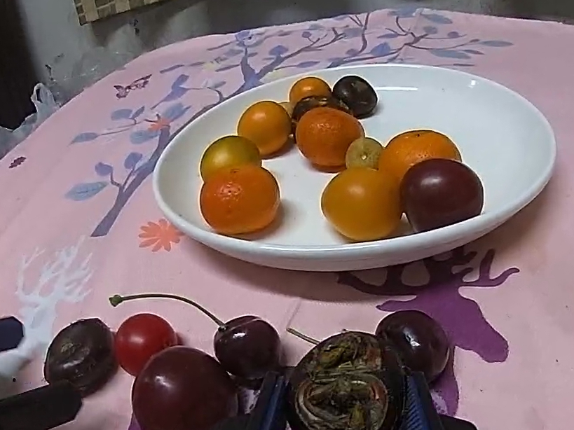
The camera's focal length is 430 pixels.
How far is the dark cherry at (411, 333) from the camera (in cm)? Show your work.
Real size ≈ 2.9 cm
Opposite edges: (392, 313), (444, 369)
Apparent size = √((444 − 392)² + (369 − 313)²) = 76 px
Distance from the camera = focal length × real size ÷ apparent size = 430 × 2.9 ÷ 76 = 16.4 cm
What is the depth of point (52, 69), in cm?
120.6
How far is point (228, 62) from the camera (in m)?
0.50
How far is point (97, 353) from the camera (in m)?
0.18
